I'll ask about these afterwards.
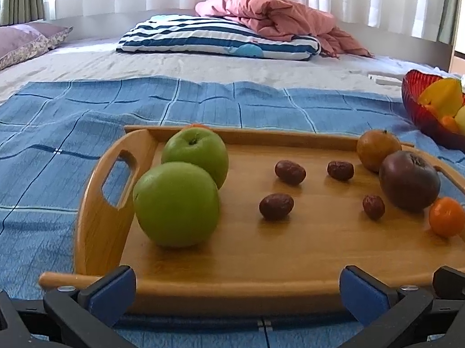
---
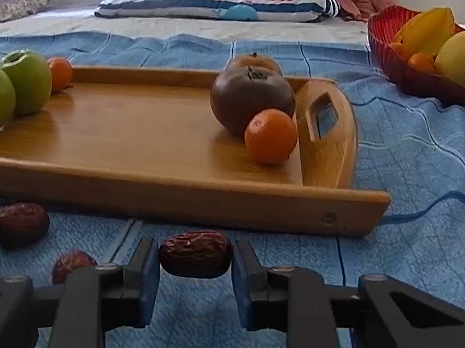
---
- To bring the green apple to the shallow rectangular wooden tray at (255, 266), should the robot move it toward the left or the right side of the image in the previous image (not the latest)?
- right
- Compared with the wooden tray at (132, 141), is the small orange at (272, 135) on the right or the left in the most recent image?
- right
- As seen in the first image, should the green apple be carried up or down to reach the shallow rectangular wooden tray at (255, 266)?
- down
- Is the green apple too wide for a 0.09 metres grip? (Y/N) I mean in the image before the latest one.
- N
